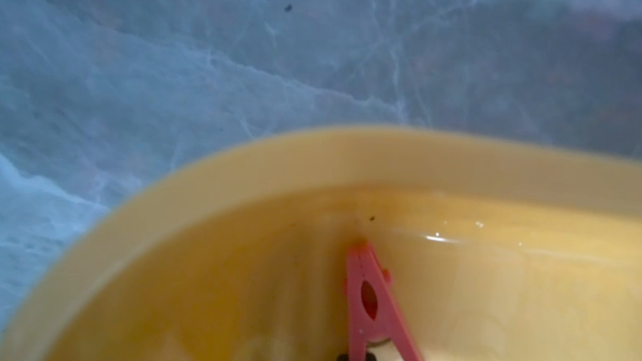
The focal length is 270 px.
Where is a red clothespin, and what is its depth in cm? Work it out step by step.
Location: (376, 319)
Edge pixels: (349, 344), (404, 322)
Apparent span = √((404 − 349)² + (344 − 322)²) = 59 px
True span ≈ 2.0 cm
Distance = focal length × true span / apparent span = 270 × 2.0 / 59 = 9.2 cm
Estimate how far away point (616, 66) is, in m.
0.09
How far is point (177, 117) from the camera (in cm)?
9.0
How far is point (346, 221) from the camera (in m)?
0.09
